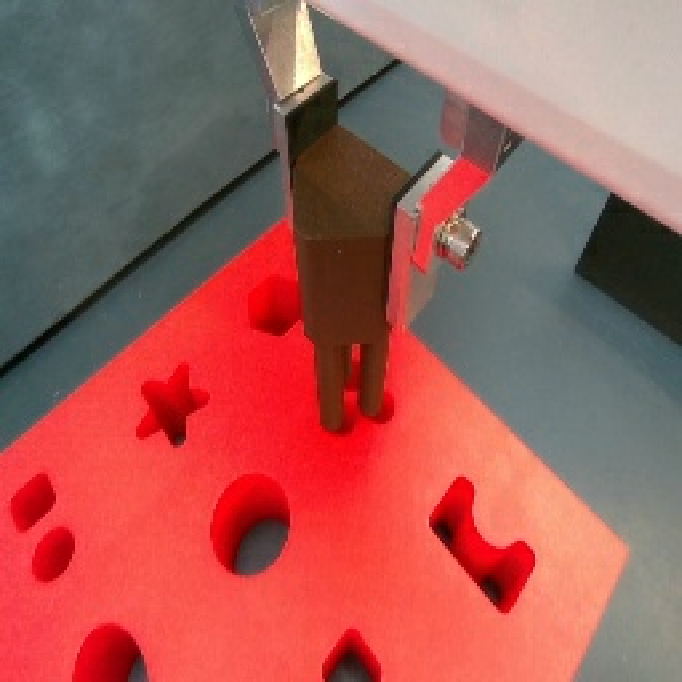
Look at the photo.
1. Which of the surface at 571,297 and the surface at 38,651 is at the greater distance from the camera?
surface at 571,297
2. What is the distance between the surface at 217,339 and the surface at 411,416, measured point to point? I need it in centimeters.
11.1
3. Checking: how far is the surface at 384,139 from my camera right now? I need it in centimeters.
39.5
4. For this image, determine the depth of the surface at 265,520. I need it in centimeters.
23.2
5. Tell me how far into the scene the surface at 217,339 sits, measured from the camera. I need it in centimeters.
23.2
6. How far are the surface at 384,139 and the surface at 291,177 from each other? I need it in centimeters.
28.5
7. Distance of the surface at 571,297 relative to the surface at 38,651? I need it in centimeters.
34.5
